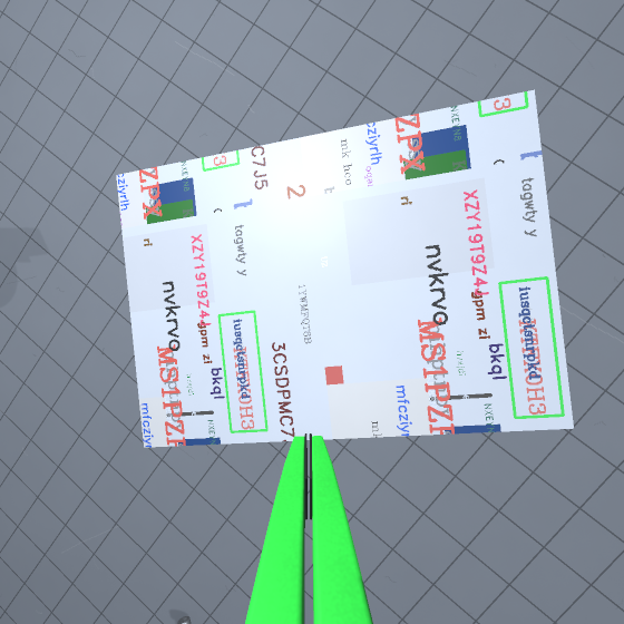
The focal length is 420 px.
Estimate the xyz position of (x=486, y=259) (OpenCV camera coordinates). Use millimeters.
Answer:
(111, -34, 268)

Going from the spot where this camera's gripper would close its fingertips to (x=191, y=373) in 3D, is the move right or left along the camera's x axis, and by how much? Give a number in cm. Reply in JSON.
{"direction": "left", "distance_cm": 8.9}

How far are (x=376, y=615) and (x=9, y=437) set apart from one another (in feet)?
1.040

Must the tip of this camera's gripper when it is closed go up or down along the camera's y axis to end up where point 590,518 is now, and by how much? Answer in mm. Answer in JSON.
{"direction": "down", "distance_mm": 87}

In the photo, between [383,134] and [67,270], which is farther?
[67,270]

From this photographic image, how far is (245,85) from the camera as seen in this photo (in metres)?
0.301

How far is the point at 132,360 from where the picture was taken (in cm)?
32.3

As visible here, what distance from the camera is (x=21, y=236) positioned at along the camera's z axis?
344 millimetres

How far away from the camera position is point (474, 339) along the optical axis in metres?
0.270

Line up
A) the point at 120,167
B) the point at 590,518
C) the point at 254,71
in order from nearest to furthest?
the point at 590,518
the point at 254,71
the point at 120,167

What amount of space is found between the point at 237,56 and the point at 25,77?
18.4 centimetres

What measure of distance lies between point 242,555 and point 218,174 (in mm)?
277

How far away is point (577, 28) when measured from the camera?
0.838 ft

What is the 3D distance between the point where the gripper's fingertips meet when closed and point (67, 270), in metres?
0.301

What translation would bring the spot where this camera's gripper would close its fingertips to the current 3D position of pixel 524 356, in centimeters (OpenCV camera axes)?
(13.4, -1.2, 14.8)

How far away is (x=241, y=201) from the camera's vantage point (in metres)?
0.303

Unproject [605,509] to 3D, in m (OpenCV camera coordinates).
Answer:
(0.177, 0.119, 0.255)

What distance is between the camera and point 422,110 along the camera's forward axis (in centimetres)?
27.5

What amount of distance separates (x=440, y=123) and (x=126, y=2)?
25.6cm

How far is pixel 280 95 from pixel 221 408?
22.7 cm

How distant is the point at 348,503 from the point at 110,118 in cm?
33.5

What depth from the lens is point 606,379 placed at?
254mm

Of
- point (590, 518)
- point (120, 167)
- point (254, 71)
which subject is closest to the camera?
point (590, 518)

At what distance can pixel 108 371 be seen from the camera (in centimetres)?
32.8

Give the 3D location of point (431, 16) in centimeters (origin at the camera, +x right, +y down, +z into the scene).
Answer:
(7.8, -19.2, 27.4)

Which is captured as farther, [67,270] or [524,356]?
[67,270]

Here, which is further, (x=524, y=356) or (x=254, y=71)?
(x=254, y=71)
